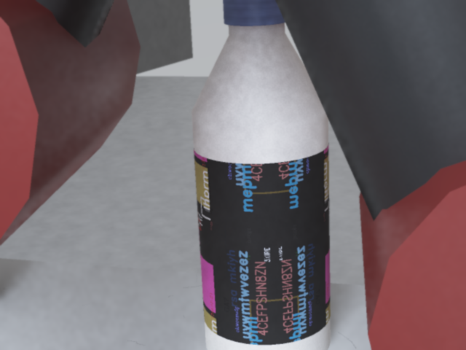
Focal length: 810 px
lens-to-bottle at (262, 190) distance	36.3 cm
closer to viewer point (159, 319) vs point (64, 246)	point (159, 319)
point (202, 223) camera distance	38.9 cm
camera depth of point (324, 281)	39.4 cm
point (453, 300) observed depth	20.4 cm
